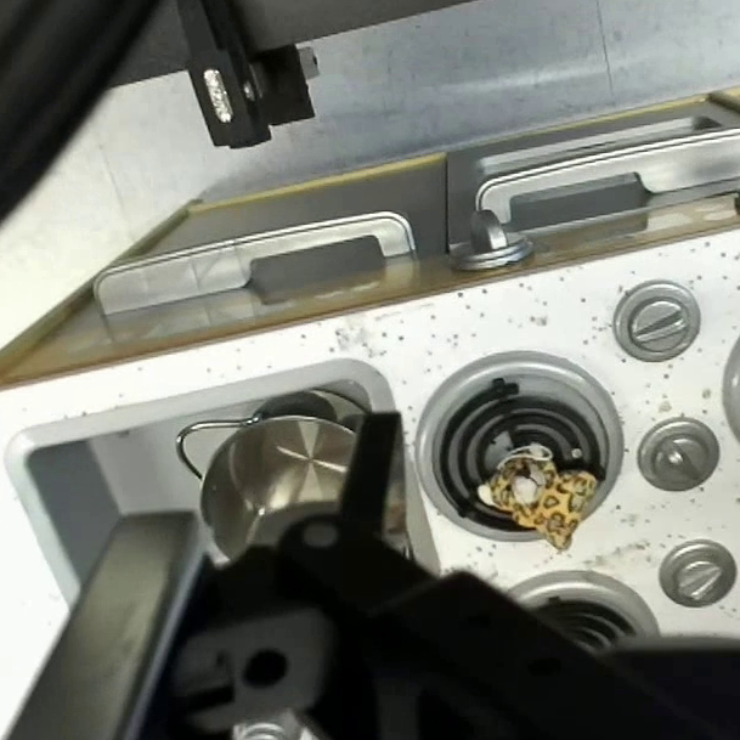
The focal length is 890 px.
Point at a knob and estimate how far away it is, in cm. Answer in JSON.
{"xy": [700, 563], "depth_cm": 59.0}
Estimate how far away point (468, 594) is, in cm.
9.5
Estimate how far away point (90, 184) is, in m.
1.03
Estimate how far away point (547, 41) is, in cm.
101.5
